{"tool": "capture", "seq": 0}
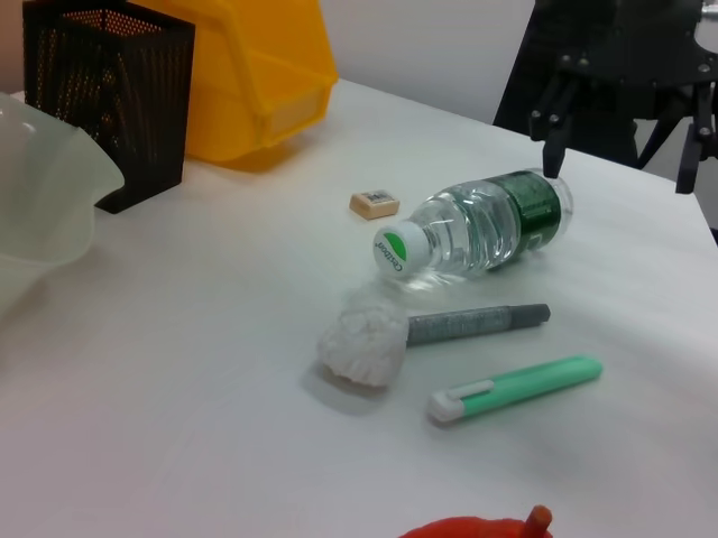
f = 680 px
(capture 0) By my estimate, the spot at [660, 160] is 2.463 m from the camera.
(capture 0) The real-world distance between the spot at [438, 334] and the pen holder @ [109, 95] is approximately 0.230 m.
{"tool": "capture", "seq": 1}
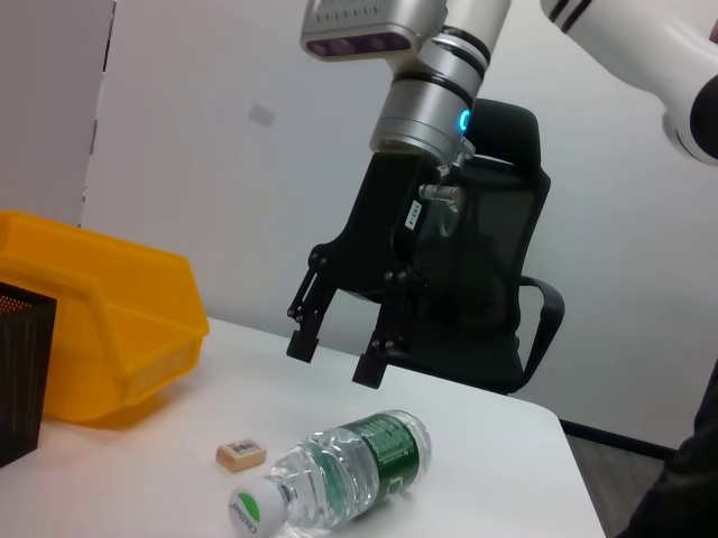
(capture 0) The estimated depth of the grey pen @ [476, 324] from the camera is 0.391 m.
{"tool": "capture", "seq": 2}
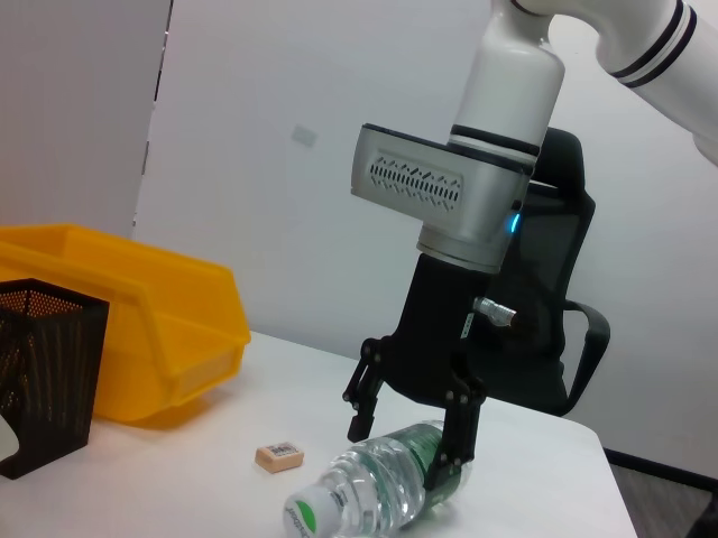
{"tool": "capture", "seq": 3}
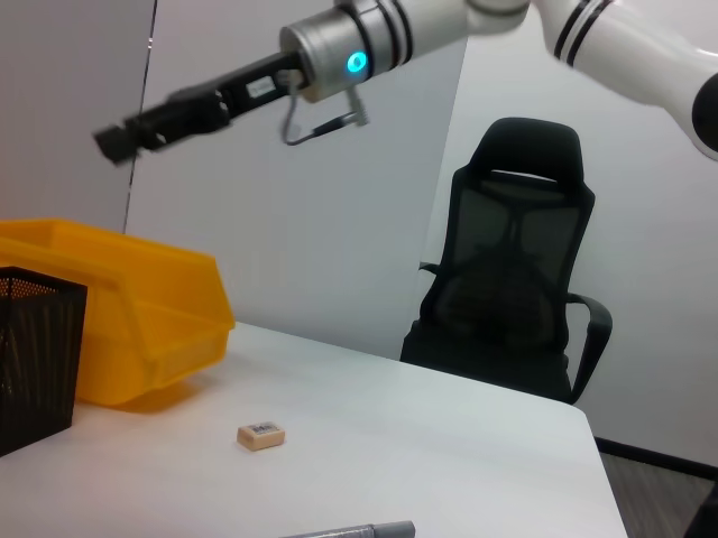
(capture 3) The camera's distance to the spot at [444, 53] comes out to 0.842 m.
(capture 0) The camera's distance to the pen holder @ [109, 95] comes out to 0.392 m.
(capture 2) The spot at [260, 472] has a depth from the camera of 0.518 m.
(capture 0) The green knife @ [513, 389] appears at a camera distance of 0.341 m.
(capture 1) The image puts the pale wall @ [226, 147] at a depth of 0.838 m.
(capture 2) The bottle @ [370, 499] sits 0.423 m from the camera.
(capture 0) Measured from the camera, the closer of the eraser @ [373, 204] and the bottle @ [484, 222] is the bottle.
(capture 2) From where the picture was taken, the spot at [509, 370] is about 2.095 m away.
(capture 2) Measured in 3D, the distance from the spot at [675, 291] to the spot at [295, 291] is 1.943 m.
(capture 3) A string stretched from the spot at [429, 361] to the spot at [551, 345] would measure 0.457 m.
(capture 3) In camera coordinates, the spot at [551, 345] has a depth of 2.208 m.
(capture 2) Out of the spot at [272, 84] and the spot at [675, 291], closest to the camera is the spot at [272, 84].
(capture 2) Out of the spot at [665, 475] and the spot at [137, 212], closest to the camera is the spot at [137, 212].
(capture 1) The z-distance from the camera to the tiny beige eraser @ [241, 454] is 0.503 m.
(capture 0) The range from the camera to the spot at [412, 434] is 0.318 m.
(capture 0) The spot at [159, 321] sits 0.346 m from the camera.
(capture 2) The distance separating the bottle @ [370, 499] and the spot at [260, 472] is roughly 0.125 m.
